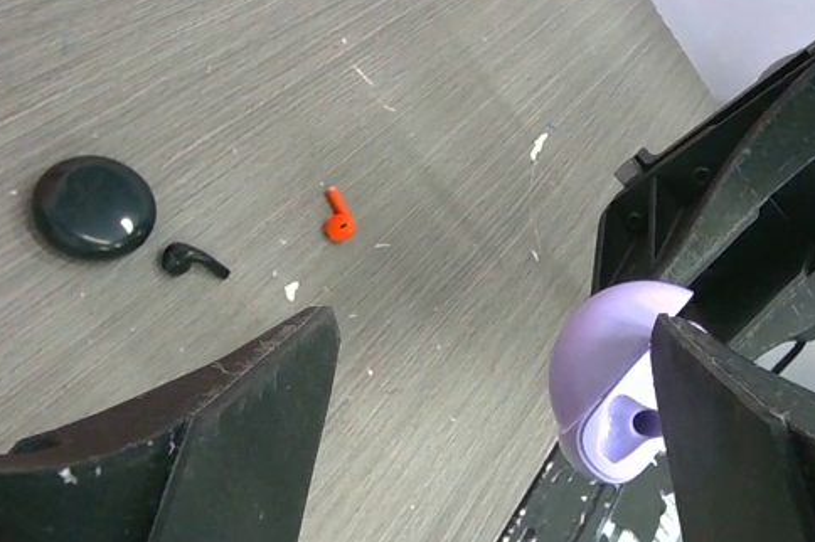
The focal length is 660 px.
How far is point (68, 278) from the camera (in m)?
0.290
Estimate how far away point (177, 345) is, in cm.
31.0
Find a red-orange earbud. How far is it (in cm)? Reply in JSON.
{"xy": [340, 228], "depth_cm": 37.6}
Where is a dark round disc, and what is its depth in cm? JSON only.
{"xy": [93, 207], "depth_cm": 28.6}
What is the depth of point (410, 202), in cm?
41.9
